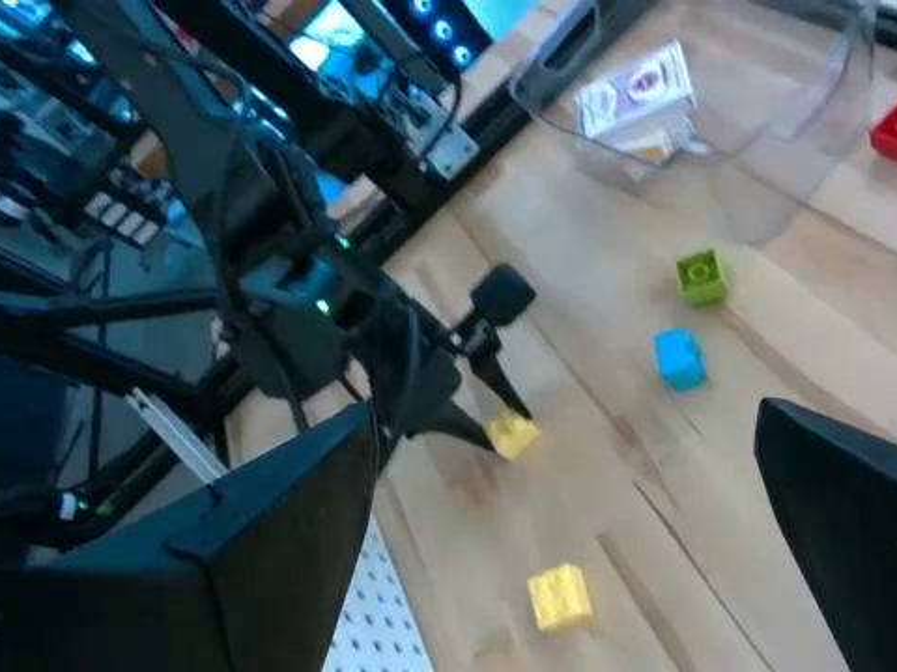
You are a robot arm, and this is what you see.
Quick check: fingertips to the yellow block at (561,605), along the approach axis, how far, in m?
0.20 m
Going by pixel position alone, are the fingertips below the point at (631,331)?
yes
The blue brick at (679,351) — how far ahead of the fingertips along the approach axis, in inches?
11 in
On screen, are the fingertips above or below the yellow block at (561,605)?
above
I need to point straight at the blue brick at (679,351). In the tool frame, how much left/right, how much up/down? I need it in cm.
right 9 cm, down 10 cm
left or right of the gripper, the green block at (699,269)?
right
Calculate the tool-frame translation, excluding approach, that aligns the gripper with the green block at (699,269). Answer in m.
right 0.12 m, down 0.06 m
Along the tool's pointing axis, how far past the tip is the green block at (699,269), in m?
0.33 m
